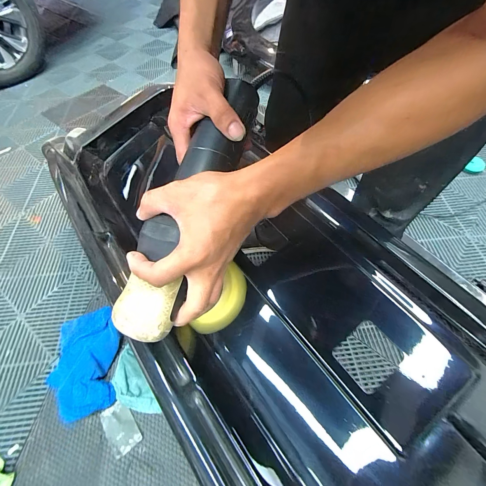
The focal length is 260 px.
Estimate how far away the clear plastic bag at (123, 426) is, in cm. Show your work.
Edges: (108, 408), (130, 451)
Real size ≈ 12.0 cm
Size in the image = √((130 - 108)² + (451 - 408)²) = 48 px
Distance from the camera = focal length · real size / size in the image = 260 · 12.0 / 48 = 65.0 cm
